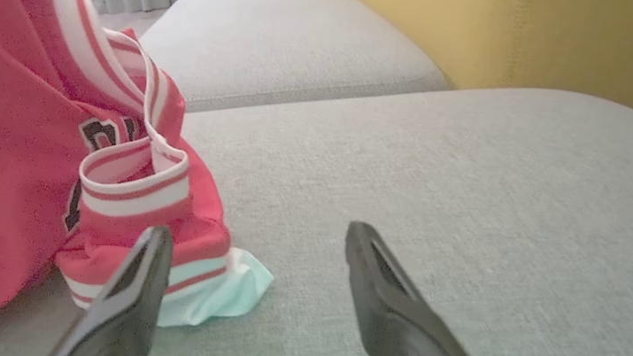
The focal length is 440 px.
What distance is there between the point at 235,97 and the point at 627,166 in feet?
1.424

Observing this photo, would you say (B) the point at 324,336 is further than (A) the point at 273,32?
No

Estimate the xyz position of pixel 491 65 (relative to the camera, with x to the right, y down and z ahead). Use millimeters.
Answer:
(233, -151, 635)

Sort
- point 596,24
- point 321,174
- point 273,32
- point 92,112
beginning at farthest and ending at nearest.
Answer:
point 273,32 → point 596,24 → point 321,174 → point 92,112

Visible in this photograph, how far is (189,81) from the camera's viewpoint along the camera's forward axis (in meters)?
0.624

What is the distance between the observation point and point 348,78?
0.629 m

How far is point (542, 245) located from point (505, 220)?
0.080 ft

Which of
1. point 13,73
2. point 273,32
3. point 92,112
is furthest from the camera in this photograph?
point 273,32

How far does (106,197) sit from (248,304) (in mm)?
85

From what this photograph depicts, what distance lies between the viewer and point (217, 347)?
189mm

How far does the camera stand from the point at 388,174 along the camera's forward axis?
0.311 m

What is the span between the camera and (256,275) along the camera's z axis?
21.2cm

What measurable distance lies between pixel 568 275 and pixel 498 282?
0.036 metres

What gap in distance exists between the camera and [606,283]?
0.227m

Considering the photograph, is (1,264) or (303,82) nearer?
(1,264)

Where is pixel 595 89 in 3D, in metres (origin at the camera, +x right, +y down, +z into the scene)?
(0.355, -0.112, 0.618)

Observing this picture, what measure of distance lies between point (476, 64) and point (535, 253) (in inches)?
18.53

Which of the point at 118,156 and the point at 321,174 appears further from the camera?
the point at 321,174

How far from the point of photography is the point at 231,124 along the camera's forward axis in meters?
0.400

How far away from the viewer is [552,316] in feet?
0.688

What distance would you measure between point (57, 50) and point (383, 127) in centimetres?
26.8

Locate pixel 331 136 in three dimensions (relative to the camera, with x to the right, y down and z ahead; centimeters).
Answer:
(1.1, -3.3, 36.5)

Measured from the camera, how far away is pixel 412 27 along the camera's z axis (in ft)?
2.911
